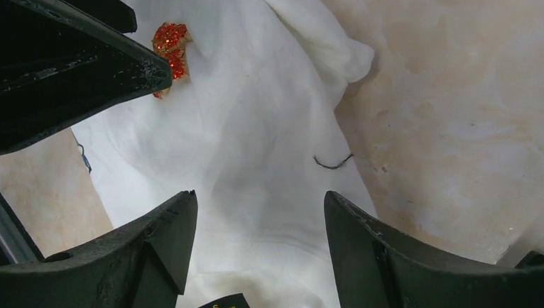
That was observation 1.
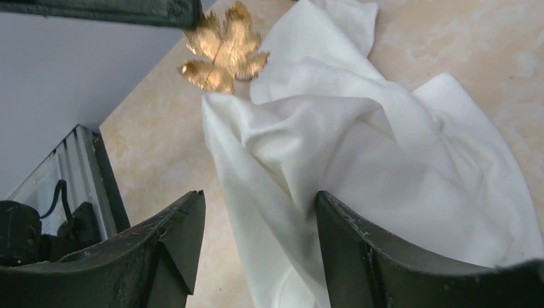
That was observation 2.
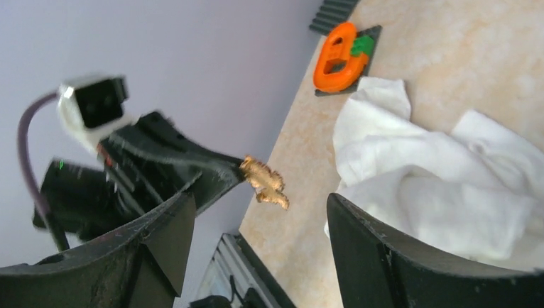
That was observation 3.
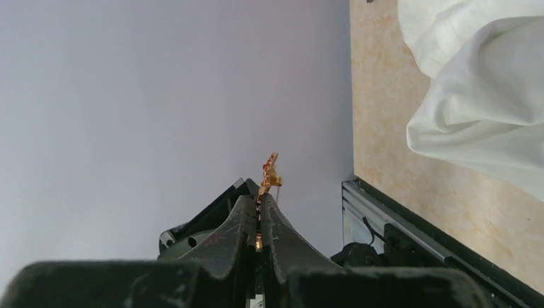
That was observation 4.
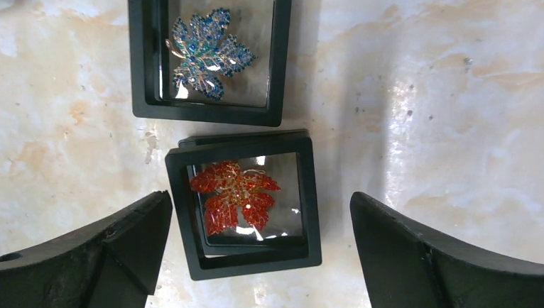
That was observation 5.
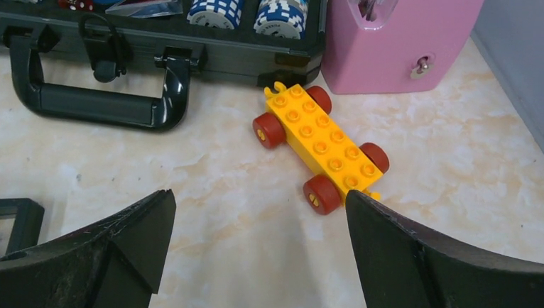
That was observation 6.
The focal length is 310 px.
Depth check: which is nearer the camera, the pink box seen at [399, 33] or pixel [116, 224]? Pixel [116, 224]
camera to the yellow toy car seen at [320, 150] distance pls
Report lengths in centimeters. 21.4 cm
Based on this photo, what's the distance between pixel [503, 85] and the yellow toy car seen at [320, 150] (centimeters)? 23.6 cm
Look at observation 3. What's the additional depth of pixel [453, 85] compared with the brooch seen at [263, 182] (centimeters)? 19.9 cm
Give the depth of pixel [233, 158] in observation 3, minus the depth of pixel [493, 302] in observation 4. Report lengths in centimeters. -15.9 cm
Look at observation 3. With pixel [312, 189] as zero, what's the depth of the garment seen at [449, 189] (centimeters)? -31.0 cm
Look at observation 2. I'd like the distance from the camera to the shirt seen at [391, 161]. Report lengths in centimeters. 17.1 cm
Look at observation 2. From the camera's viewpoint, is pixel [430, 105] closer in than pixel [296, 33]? Yes
